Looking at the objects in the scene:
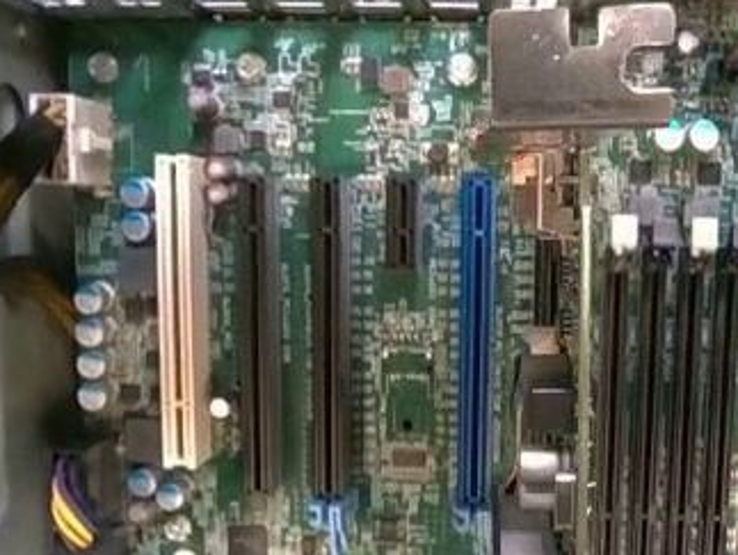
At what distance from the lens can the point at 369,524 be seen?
0.847 ft

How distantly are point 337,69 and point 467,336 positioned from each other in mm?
82

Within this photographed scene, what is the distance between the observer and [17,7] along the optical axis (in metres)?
0.24

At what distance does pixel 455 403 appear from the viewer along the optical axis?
0.830 feet

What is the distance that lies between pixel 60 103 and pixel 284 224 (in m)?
0.06

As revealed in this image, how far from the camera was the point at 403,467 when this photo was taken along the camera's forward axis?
0.26 m

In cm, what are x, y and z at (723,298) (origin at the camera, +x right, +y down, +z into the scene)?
(9.6, 0.5, 23.5)

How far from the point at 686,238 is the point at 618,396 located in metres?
0.05

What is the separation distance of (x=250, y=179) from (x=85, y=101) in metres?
0.05

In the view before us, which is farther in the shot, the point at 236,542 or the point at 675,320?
the point at 236,542

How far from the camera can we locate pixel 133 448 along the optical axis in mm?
262

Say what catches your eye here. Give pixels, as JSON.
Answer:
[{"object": "gpu", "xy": [535, 453]}]

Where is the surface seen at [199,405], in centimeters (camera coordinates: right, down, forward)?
(-4.7, 3.6, 25.5)

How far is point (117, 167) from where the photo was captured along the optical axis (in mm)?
265

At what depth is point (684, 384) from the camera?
24.0 centimetres

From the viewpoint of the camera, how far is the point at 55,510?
24.0 cm
